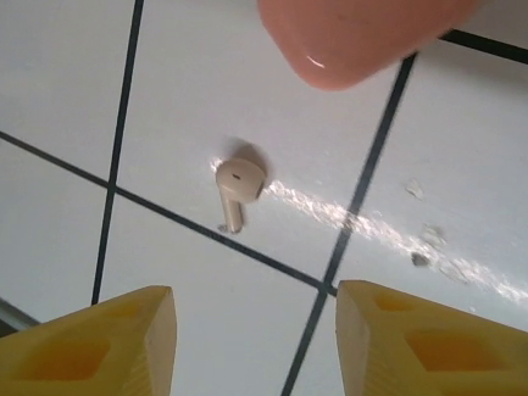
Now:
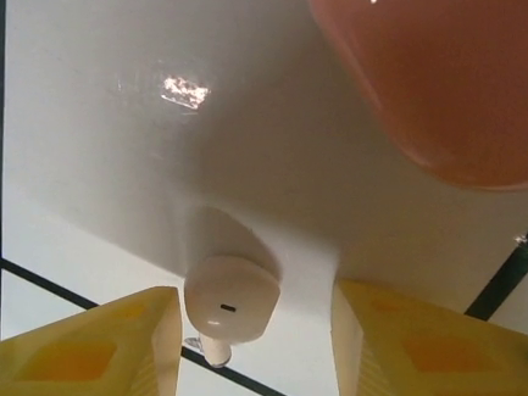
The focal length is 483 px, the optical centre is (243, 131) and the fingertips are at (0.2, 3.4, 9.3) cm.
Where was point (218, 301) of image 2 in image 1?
[231, 172]
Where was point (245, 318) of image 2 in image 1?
[246, 186]
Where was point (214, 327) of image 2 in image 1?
[230, 192]
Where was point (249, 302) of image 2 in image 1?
[247, 175]
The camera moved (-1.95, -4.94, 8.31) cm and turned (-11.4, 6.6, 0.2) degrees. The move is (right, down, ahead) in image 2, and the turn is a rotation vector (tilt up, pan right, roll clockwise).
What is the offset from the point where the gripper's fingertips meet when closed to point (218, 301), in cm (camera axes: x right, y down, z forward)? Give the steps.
Same point in image 1: (231, 172)
Lens distortion: small
Without the rotation = (231, 172) rotated by (11.4, -6.6, -0.2) degrees = (175, 76)
Disparity in y = 76 - 301 = -225 px
Pixels from centre = 76 - 131 = -55 px
Depth = (focal length * move down - pixels from centre * move ahead) / disparity = (483 * (-4.94) - (-55) * 8.31) / (-225) = (-2386.02 - (-457.05)) / (-225) = -1928.97 / (-225) = 8.6 cm
Right of the camera = (x - centre x) * depth / focal length = (218 - 243) * 8.6 / 483 = -0.4 cm
Down from the camera = (y - centre y) * depth / focal length = (301 - 131) * 8.6 / 483 = 3.0 cm
From the fingertips = (right, down, depth) - fingertips = (-0.4, 3.0, 8.6) - (0.2, 3.4, 9.3) = (-0.6, -0.4, -0.7) cm
Would closing now pinch that exact spot? yes
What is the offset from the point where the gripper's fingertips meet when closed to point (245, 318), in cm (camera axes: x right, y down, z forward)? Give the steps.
Same point in image 1: (246, 186)
Lens distortion: small
Without the rotation = (246, 186) rotated by (11.4, -6.6, -0.2) degrees = (190, 90)
Disparity in y = 90 - 318 = -228 px
Pixels from centre = 90 - 131 = -41 px
Depth = (focal length * move down - pixels from centre * move ahead) / disparity = (483 * (-4.94) - (-41) * 8.31) / (-228) = (-2386.02 - (-340.71)) / (-228) = -2045.31 / (-228) = 9.0 cm
Right of the camera = (x - centre x) * depth / focal length = (245 - 243) * 9.0 / 483 = 0.0 cm
Down from the camera = (y - centre y) * depth / focal length = (318 - 131) * 9.0 / 483 = 3.5 cm
From the fingertips = (right, down, depth) - fingertips = (0.0, 3.5, 9.0) - (0.2, 3.4, 9.3) = (-0.2, 0.1, -0.3) cm
Would closing now pinch that exact spot? yes
